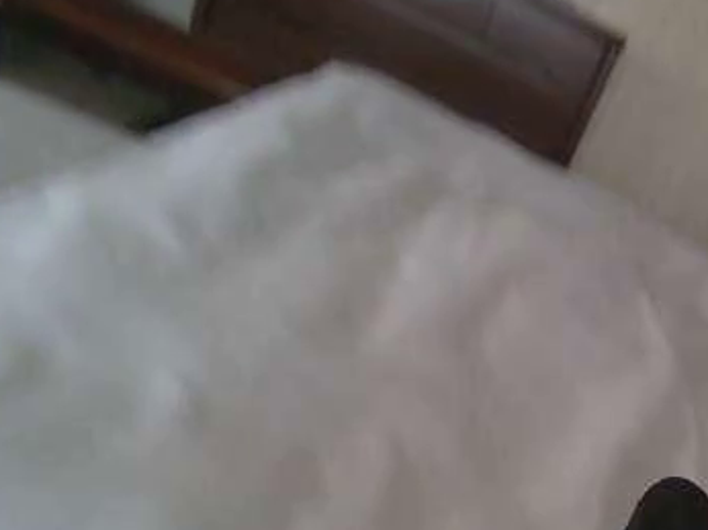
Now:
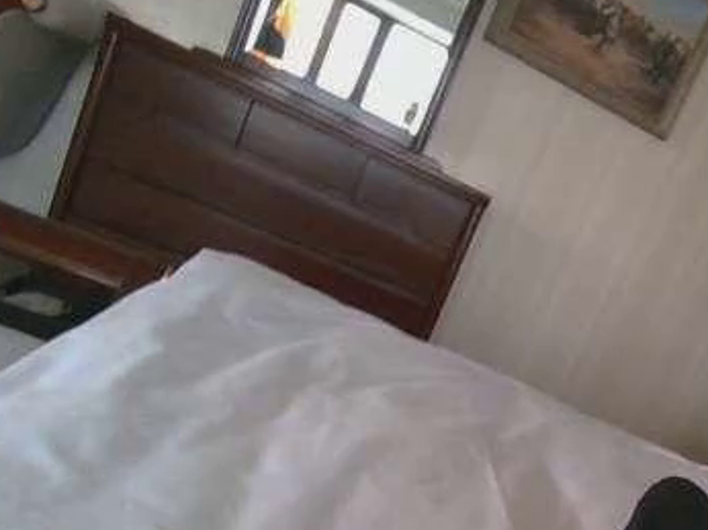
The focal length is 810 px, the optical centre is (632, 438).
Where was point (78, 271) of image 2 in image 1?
[201, 75]
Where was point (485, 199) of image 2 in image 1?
[620, 40]
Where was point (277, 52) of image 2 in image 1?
out of view
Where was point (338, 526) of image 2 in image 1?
[487, 337]
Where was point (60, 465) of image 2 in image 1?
[181, 240]
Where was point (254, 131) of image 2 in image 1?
out of view
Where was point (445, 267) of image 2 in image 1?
[576, 114]
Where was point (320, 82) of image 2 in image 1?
out of view
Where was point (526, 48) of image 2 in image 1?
out of view
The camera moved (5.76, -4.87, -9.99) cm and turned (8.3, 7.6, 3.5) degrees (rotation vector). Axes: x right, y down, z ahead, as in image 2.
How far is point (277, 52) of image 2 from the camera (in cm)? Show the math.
Same point in image 1: out of view, so can't triangulate
Depth by eye: about 276.0 cm
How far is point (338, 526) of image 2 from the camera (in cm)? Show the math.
Same point in image 1: (487, 337)
Lens distortion: small
Without the rotation = (487, 337) rotated by (-8.3, -7.6, -3.5) degrees = (372, 466)
Disparity in y = 466 - 526 = -60 px
Pixels from centre = 466 - 438 = 28 px
Depth = (focal length * move down - pixels from centre * move ahead) / disparity = (810 * (-4.87) - 28 * (-9.99)) / (-60) = (-3944.7 - (-279.72)) / (-60) = -3664.98 / (-60) = 61.1 cm
